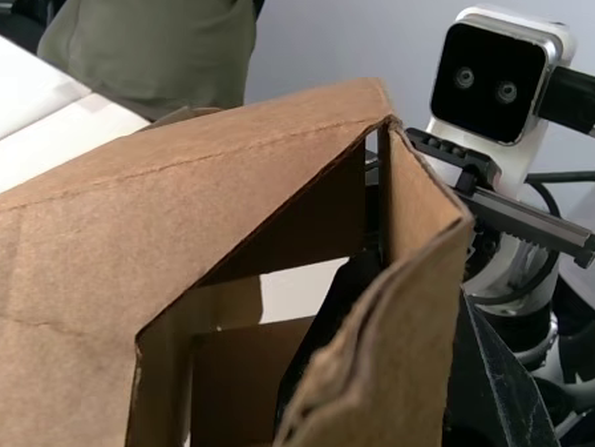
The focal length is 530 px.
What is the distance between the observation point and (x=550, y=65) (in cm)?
18.0

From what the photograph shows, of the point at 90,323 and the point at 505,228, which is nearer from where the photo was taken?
the point at 90,323

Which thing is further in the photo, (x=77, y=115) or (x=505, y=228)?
(x=77, y=115)

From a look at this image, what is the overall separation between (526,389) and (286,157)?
4.3 cm

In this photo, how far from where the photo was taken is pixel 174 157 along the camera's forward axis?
0.069 metres

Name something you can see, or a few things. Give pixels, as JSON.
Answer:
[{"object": "box", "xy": [177, 346]}, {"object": "seated person", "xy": [152, 13]}]

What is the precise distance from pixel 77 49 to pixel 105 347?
3.389 feet

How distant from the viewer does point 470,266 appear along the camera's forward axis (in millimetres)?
211

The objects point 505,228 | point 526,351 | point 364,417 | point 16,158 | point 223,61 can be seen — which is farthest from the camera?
point 223,61

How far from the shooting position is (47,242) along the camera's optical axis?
65 mm

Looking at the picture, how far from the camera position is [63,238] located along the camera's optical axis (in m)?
0.064

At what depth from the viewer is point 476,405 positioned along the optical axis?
6.4 cm

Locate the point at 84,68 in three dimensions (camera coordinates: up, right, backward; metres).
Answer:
(0.276, -0.379, -0.959)

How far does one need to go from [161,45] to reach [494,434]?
3.226 ft

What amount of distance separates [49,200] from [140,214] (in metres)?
0.014

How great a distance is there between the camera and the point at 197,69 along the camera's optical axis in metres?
0.976

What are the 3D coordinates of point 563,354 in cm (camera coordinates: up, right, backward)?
(-9.9, 20.1, -37.8)

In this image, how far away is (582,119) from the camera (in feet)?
0.606
